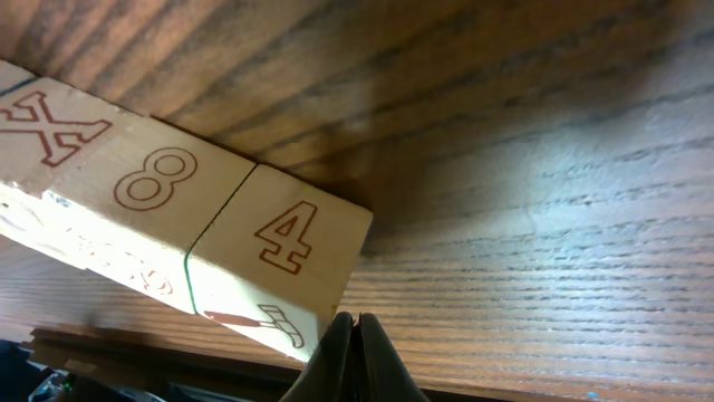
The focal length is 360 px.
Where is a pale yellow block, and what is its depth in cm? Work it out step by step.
Location: (276, 250)
Opposite edges: (208, 227), (343, 290)
Size in pixels = sqrt((343 - 208)^2 + (290 - 227)^2) = 149 px
Actual size ≈ 3.2 cm
Distance from the camera = focal length * actual size / size in pixels = 360 * 3.2 / 149 = 7.7 cm
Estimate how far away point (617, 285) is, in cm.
8.1
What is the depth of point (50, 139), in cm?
8.2
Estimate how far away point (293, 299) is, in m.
0.07
